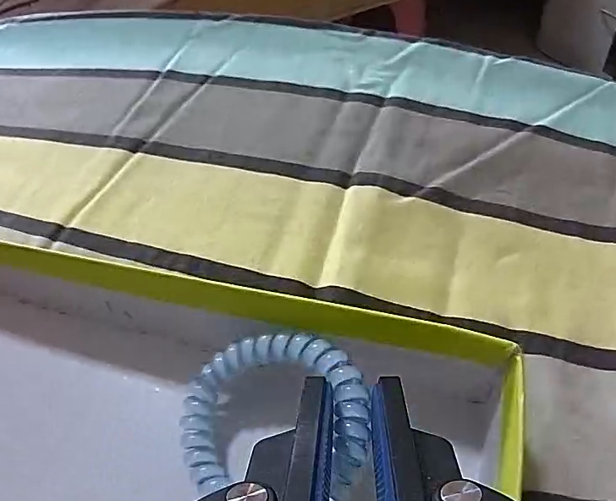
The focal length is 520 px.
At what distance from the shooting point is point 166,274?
141 millimetres

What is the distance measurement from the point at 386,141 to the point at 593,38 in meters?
1.065

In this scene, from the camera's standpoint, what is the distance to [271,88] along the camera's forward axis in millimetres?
236

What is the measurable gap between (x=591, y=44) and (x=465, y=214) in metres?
1.086

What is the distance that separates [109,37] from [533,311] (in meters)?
0.275

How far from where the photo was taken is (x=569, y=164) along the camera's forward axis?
0.641 feet

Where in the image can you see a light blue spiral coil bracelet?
(257, 352)

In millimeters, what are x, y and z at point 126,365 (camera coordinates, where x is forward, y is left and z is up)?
(154, 57, -35)

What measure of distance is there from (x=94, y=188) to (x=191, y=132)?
0.161 ft

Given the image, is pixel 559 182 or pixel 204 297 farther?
pixel 559 182

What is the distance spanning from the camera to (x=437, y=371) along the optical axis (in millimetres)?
132

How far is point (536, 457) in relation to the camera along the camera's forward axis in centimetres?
13.0

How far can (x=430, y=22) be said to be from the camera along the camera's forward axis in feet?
3.616

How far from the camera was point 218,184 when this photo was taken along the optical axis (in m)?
0.202

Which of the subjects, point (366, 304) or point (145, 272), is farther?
point (366, 304)

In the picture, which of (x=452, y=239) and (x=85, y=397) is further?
(x=452, y=239)

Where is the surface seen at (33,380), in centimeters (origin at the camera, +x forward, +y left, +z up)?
(15.2, 9.2, -4.2)

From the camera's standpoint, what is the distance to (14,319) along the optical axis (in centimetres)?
16.6
